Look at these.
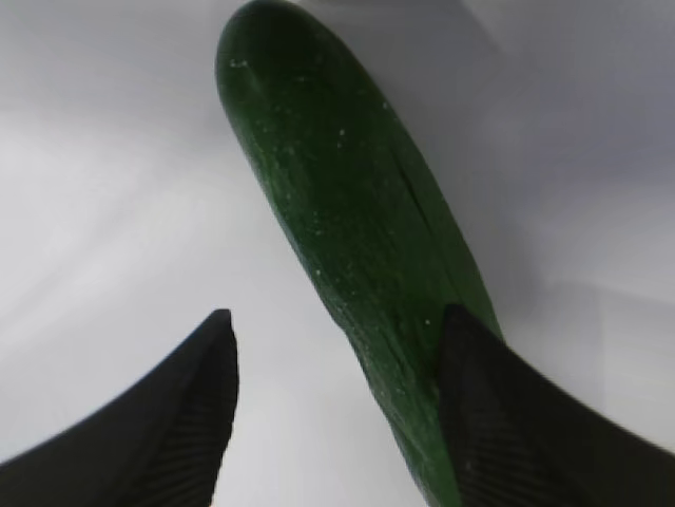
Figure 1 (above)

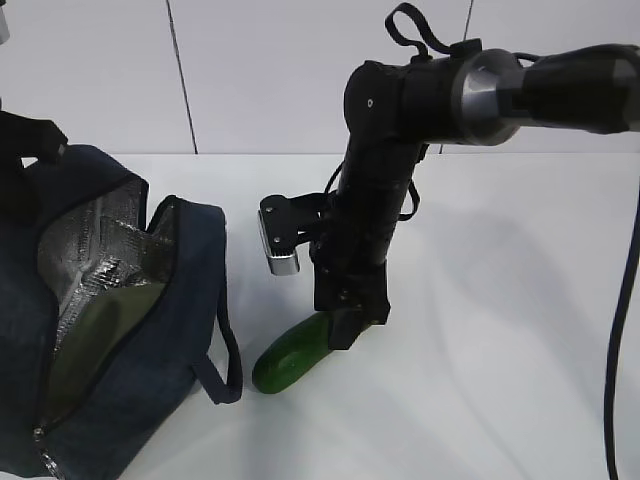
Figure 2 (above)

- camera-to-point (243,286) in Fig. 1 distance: 7.1 inches
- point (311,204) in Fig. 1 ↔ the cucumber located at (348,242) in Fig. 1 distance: 0.5 inches
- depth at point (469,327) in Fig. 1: 4.1 inches
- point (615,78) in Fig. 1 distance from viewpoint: 6.1 inches
